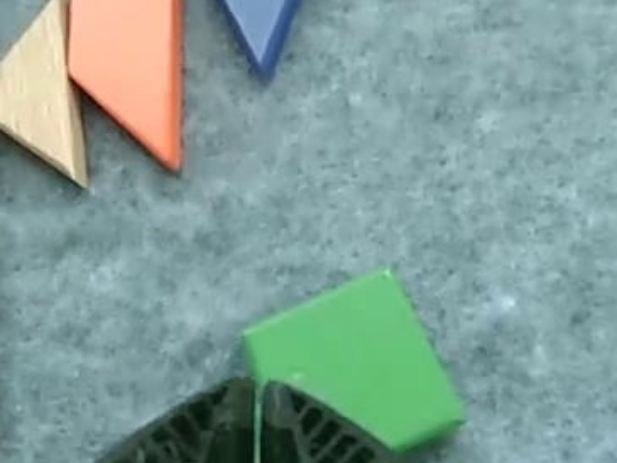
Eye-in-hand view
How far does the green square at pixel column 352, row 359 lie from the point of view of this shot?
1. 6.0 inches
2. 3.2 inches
1
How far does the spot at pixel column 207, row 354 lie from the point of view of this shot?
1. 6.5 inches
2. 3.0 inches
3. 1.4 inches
1
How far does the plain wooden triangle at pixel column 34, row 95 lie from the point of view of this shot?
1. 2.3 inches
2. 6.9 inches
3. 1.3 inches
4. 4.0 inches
2
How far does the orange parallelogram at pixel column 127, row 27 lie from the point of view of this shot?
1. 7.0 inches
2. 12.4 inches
1
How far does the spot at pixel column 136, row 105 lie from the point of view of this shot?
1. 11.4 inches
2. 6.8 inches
2
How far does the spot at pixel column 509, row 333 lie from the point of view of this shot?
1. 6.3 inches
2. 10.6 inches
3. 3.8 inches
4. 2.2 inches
1
